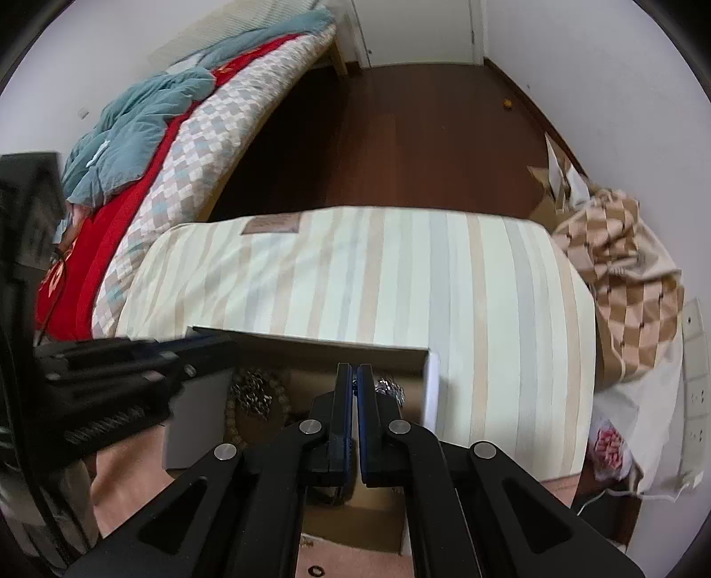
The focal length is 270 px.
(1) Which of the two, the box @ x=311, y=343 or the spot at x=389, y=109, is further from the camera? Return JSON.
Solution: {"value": "spot at x=389, y=109"}
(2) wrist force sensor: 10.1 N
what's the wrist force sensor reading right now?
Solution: The wrist force sensor reads 10.1 N.
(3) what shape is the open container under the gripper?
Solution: It's rectangular.
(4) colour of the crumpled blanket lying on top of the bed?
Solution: It's a greyish blue.
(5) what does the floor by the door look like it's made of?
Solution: It looks like dark wood.
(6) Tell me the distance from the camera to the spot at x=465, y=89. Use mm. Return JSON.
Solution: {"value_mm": 1132}
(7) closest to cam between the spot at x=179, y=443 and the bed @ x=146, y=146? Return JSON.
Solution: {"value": "spot at x=179, y=443"}
